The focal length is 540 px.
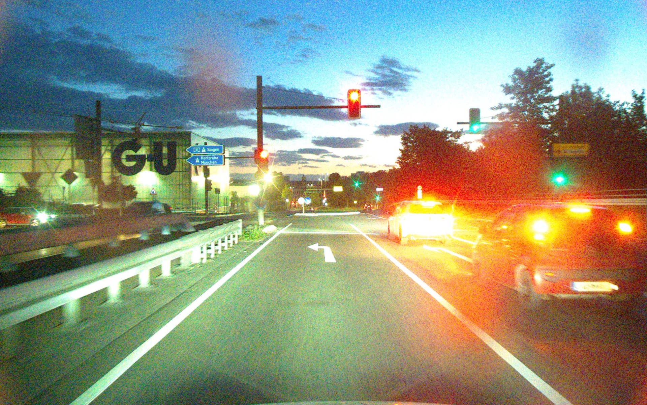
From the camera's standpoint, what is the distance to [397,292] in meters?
8.89

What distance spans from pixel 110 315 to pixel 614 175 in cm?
3333

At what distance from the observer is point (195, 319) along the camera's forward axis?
6783mm

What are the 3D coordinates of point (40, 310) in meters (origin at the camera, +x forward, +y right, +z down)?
(4.74, -2.51, 0.92)

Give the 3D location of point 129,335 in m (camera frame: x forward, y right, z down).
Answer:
(6.01, -2.20, 1.43)

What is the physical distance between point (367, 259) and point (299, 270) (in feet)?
9.24

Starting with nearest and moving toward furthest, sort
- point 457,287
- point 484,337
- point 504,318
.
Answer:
point 484,337, point 504,318, point 457,287

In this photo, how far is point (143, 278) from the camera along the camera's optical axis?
8913mm

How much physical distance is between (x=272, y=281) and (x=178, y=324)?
3455mm

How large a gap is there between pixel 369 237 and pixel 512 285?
13.1m

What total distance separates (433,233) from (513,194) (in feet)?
88.8

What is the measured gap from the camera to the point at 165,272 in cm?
1032

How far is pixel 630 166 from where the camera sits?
34087 millimetres

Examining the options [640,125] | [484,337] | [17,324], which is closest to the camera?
[17,324]

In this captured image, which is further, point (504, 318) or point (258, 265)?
point (258, 265)

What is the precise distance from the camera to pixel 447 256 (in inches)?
571

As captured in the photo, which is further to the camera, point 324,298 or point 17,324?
point 324,298

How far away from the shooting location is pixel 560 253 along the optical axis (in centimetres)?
736

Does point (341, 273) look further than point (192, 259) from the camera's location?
No

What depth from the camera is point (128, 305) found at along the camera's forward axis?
25.2 feet

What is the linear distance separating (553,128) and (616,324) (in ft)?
122

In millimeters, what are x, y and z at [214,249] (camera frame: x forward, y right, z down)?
(13623, -2856, 1207)

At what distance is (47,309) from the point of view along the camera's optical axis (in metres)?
4.82
